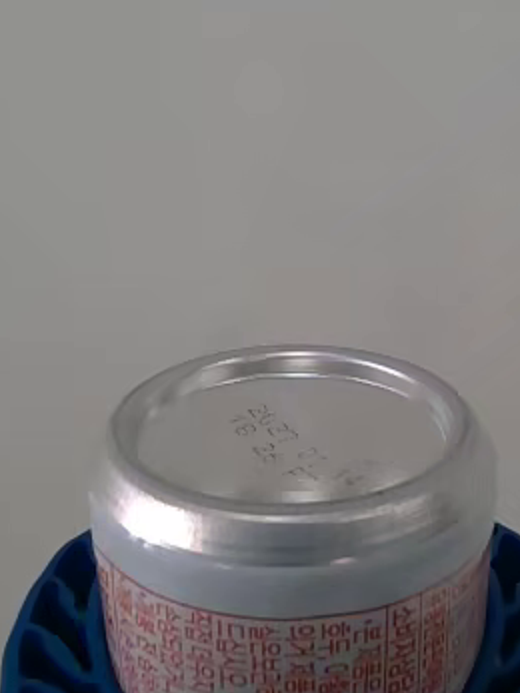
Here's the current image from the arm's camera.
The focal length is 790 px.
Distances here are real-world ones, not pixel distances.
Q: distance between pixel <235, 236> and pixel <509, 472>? 96 millimeters
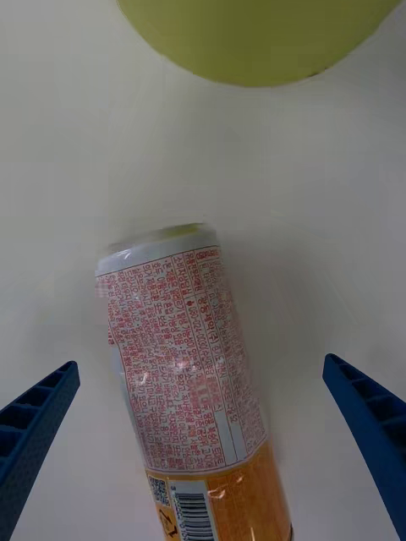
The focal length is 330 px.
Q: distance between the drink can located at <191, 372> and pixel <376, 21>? 183 millimeters
